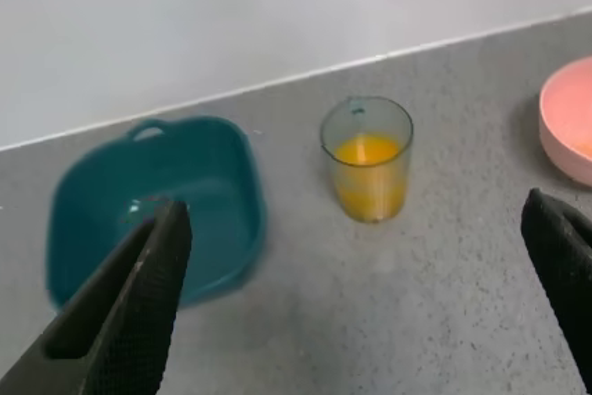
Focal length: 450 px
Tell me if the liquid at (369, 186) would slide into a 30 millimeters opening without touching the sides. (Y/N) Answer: N.
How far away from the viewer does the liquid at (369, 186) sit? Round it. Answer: Roughly 0.41 meters.
